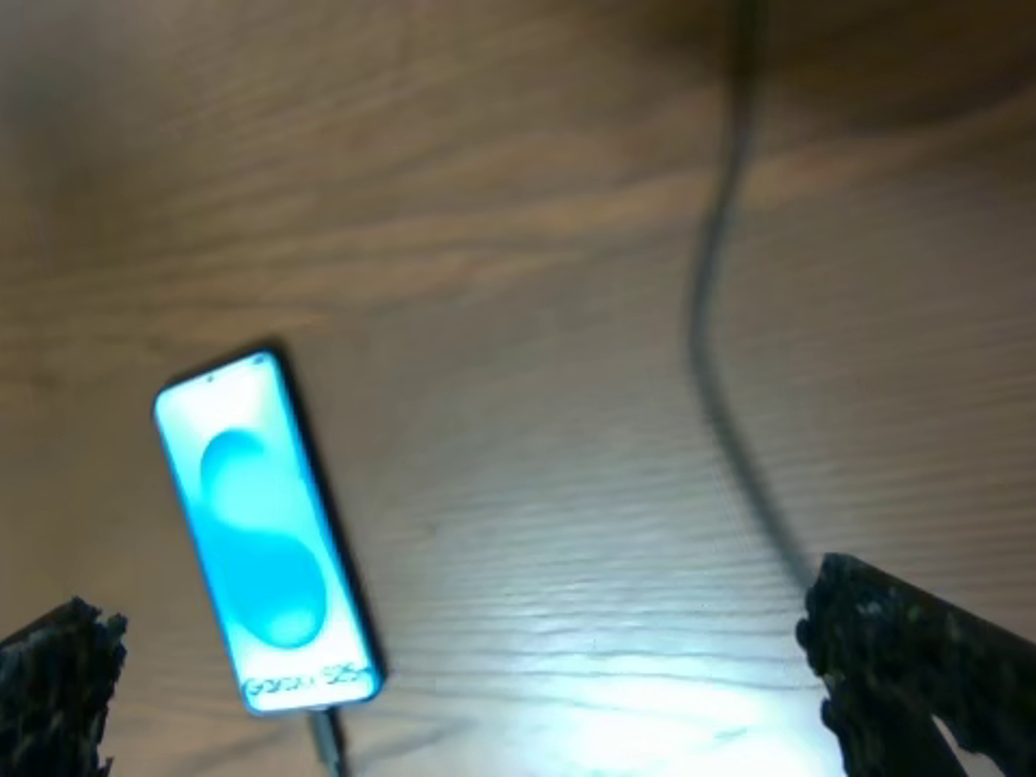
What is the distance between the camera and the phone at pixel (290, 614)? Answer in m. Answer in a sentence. Along the camera's viewing axis, the phone at pixel (290, 614) is 0.309 m out.
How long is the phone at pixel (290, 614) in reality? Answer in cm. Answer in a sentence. The true length of the phone at pixel (290, 614), not its pixel size, is 15.8 cm.
